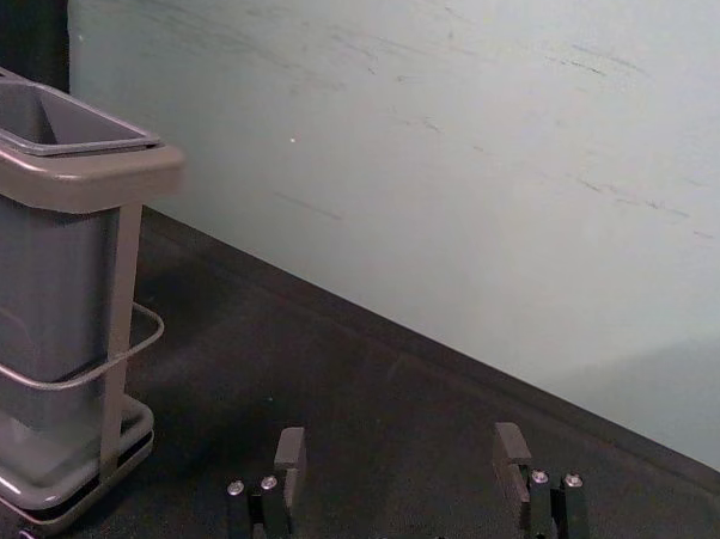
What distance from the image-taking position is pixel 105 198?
0.144m

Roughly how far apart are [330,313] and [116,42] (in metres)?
0.652

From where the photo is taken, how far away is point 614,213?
2.010 feet

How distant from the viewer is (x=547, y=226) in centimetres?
64.7

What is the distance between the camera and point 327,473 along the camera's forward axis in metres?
0.267

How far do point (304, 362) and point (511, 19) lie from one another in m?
0.498

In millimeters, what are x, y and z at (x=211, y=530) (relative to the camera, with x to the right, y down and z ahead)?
(-70, 123, 221)

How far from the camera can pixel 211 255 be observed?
1.419 feet

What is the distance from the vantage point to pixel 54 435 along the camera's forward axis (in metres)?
0.217

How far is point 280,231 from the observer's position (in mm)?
784

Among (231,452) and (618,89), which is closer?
(231,452)

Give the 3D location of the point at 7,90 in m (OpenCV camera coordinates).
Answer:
(-0.131, -0.067, 0.176)

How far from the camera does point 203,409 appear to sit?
0.279 metres

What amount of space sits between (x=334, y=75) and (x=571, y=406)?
1.724ft

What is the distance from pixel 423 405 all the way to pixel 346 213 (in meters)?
0.442

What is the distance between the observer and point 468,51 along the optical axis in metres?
0.603

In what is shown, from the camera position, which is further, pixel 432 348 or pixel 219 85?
pixel 219 85

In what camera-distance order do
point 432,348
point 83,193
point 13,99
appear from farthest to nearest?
1. point 432,348
2. point 13,99
3. point 83,193

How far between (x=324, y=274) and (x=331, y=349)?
1.398 feet

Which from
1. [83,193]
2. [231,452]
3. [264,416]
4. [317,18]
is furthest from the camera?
[317,18]

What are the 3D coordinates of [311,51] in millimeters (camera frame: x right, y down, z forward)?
(-69, -309, 666)

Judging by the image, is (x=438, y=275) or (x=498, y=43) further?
(x=438, y=275)

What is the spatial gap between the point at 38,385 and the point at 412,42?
59.6 centimetres
